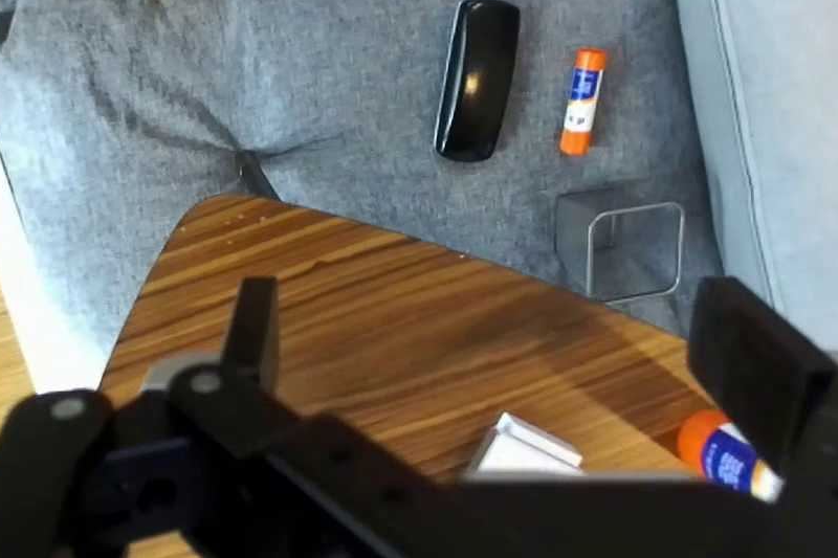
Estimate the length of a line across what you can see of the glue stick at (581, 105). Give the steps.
Real size ≈ 10.7 cm
Edges: (572, 155), (593, 48)
Apparent size = √((593 − 572)² + (155 − 48)²) = 109 px
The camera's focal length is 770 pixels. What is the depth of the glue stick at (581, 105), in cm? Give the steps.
Depth = focal length × real size / apparent size = 770 × 10.7 / 109 = 75.6 cm
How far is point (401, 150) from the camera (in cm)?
77.5
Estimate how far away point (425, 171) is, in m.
0.783
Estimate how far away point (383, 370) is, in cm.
29.8
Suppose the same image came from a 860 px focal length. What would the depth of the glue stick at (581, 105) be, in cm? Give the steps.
Depth = focal length × real size / apparent size = 860 × 10.7 / 109 = 84.4 cm
